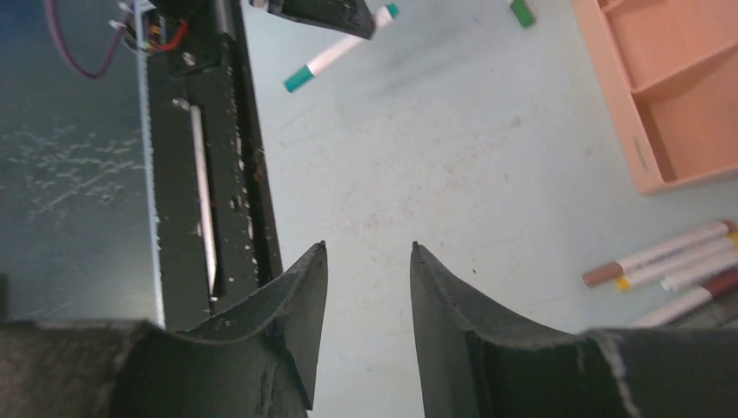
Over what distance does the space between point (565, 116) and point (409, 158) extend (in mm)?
154

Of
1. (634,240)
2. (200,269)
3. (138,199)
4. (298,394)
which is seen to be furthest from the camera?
(138,199)

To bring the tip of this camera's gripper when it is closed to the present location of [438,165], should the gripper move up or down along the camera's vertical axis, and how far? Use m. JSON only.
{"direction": "up", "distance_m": 0.060}

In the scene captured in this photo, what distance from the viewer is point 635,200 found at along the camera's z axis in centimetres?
33.2

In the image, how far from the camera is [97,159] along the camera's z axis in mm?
474

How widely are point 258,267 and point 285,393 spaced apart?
34.7 cm

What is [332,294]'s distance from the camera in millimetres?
382

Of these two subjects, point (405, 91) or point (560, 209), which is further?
point (405, 91)

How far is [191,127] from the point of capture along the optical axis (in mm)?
449

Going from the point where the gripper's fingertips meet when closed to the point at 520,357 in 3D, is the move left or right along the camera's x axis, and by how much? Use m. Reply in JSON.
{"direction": "right", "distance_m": 0.019}

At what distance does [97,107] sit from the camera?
0.488 meters

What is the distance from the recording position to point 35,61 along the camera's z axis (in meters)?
0.529

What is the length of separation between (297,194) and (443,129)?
0.555ft

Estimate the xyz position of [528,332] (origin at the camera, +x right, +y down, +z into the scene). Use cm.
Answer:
(2.8, 2.2, 6.8)

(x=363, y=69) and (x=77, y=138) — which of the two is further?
(x=77, y=138)

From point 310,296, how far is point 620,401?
80mm

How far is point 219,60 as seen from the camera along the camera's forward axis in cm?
45.4

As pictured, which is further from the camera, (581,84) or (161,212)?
(161,212)

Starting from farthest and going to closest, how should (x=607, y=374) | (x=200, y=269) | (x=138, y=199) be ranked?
(x=138, y=199)
(x=200, y=269)
(x=607, y=374)

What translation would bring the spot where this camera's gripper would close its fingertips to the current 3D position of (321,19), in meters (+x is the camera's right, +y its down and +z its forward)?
(-0.038, -0.167, 0.146)

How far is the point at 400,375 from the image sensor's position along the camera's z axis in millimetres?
354

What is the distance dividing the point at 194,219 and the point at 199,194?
0.029 m

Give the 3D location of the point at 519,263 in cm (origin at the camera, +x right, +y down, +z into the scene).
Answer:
(13.7, 5.0, 34.6)

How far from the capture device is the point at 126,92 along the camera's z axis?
18.95 inches

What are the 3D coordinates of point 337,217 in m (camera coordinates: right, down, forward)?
(-0.037, 0.008, 0.394)

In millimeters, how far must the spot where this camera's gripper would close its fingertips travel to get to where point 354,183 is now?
251

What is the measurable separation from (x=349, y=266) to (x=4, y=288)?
1.486 feet
